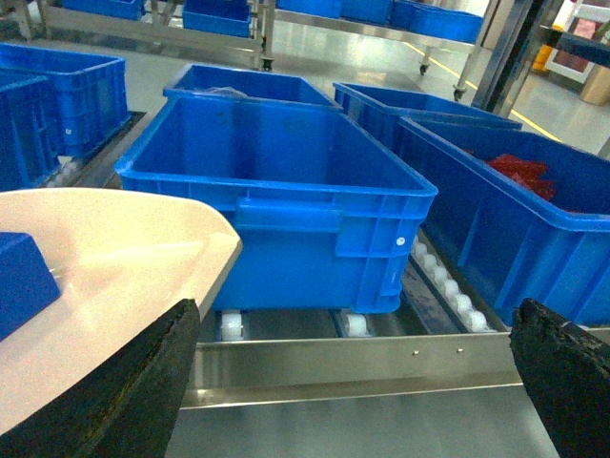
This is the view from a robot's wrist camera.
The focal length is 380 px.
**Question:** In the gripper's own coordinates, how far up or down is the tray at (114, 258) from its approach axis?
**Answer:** 80 millimeters down

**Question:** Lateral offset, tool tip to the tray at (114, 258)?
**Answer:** 155 millimeters to the left

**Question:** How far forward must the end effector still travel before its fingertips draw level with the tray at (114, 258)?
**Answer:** about 152 millimeters

